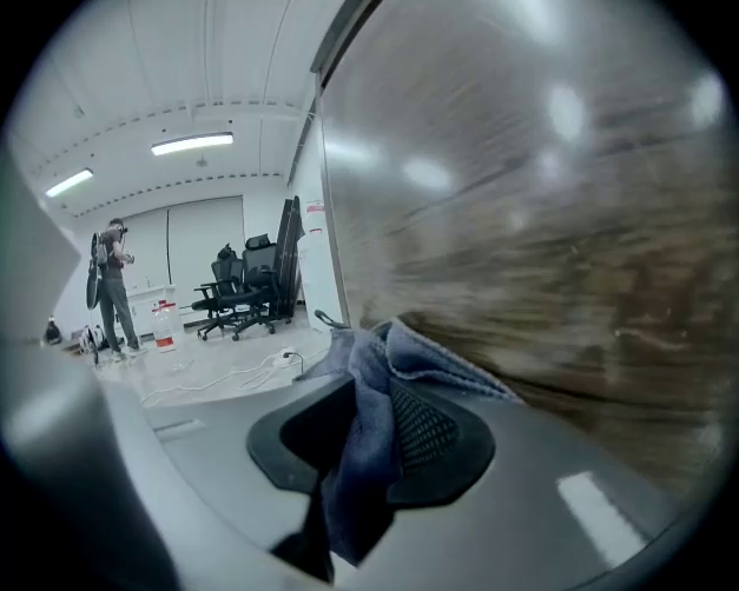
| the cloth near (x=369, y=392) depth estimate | 10.0cm |
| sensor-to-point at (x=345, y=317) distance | 16.7cm |
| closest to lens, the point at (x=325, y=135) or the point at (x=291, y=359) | the point at (x=325, y=135) |
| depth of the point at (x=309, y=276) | 139.5cm |
